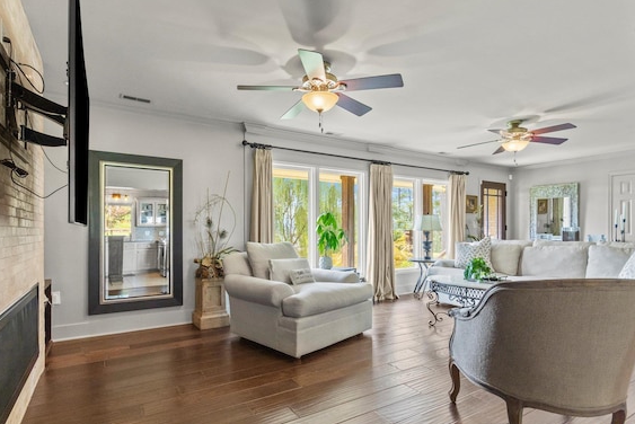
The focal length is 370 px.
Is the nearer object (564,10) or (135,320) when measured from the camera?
(564,10)

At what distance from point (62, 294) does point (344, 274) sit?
2911 millimetres

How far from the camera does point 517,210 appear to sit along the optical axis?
8.35 meters

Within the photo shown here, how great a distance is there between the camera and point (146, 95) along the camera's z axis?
361 cm

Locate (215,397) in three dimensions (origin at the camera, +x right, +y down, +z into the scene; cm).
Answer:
(-69, 126, 246)

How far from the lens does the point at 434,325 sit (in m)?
4.34

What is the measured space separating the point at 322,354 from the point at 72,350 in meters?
2.32

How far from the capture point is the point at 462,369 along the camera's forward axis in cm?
225

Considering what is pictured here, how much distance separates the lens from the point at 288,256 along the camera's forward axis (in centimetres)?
422

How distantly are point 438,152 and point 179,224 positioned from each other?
4.73 metres

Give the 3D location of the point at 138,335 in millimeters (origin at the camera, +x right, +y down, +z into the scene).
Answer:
(-1902, 1307, 3790)

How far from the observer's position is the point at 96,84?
3301mm

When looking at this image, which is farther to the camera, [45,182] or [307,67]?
[45,182]

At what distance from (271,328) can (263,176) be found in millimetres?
2122

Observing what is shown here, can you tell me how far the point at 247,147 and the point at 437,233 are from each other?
13.6ft

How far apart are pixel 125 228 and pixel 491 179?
7.12m

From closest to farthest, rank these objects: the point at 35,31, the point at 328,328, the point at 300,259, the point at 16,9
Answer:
the point at 16,9, the point at 35,31, the point at 328,328, the point at 300,259

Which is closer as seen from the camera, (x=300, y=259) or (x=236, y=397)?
(x=236, y=397)

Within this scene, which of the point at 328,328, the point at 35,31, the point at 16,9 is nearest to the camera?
the point at 16,9

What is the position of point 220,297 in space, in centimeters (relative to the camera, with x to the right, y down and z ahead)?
(-115, 100, 426)

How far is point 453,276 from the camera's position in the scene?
4.62 metres

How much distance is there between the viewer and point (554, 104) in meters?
4.03

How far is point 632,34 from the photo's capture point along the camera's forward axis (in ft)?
8.38
